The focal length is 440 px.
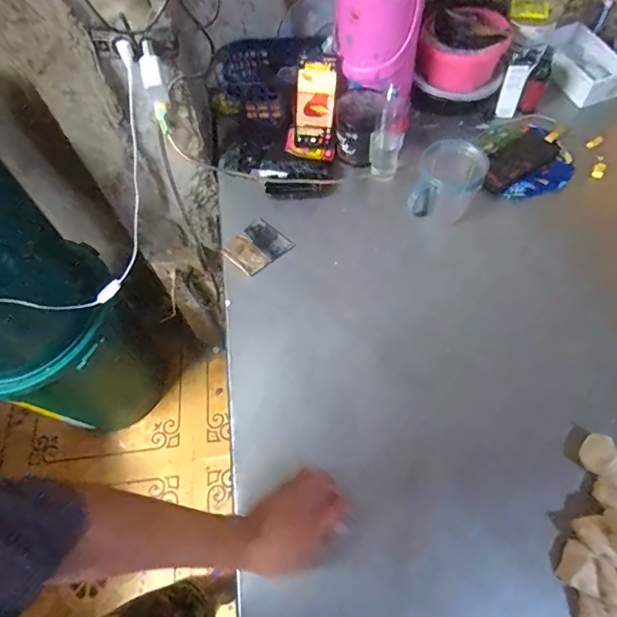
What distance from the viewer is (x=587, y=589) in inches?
20.14

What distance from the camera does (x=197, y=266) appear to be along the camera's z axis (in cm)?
118.9

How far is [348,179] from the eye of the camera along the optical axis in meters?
0.864

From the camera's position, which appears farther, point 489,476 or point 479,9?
point 479,9

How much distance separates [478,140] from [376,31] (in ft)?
1.011

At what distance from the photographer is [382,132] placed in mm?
807

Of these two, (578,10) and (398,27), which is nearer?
(398,27)

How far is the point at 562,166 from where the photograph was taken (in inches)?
33.54

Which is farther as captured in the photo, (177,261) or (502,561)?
(177,261)

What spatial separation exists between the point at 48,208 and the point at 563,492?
1.462 m

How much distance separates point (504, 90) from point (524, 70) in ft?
0.163

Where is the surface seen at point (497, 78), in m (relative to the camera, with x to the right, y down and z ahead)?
(0.387, -0.469, 0.897)

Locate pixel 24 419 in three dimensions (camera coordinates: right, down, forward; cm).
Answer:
(-101.0, 39.5, 156.1)

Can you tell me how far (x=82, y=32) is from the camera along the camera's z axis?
2.155 ft

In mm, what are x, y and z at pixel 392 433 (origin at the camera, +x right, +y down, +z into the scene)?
(119, 178, 626)

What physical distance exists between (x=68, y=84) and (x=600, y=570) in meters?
1.019

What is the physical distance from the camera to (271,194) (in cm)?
85.3

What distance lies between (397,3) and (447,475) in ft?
2.420

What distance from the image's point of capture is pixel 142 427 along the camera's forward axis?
60.36 inches

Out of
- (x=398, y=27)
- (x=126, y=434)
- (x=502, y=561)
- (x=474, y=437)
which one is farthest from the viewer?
(x=126, y=434)

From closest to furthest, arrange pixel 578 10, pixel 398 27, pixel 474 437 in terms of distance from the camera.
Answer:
pixel 474 437 → pixel 398 27 → pixel 578 10

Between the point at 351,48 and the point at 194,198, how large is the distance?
1.471 ft

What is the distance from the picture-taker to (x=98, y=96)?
742 millimetres
